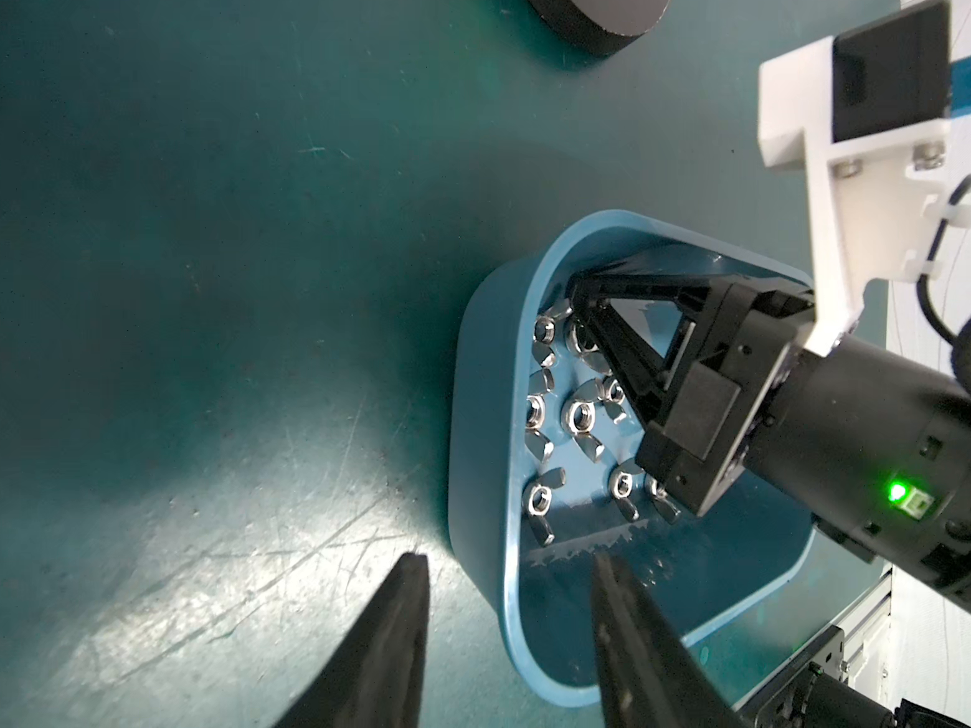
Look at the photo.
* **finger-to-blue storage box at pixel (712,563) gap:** 185 mm
